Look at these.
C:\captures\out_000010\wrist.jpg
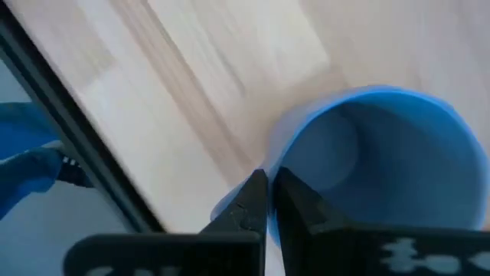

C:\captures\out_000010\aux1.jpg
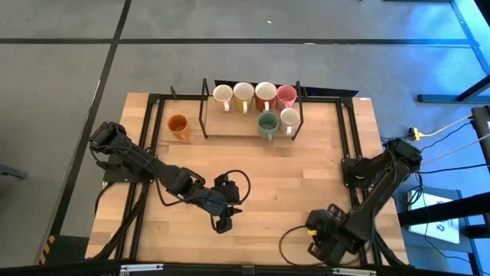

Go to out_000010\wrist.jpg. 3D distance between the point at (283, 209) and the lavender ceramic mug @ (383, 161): 113 mm
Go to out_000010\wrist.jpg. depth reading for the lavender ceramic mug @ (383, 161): 163 mm
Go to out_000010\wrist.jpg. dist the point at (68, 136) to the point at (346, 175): 226 mm
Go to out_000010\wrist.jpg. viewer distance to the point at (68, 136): 201 mm
